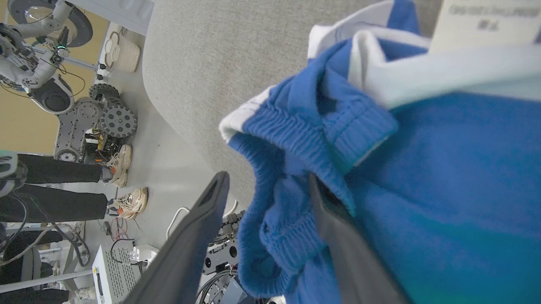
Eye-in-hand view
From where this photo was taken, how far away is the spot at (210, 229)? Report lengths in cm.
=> Estimated at 8.1 cm.
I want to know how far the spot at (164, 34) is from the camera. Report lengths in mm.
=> About 314 mm from the camera.
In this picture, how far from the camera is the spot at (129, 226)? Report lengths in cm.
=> About 132.6 cm.
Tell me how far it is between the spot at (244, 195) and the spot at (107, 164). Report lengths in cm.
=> Just about 162.2 cm.
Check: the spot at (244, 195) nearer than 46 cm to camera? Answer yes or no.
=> Yes
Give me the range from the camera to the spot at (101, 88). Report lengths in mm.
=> I'd say 1696 mm.
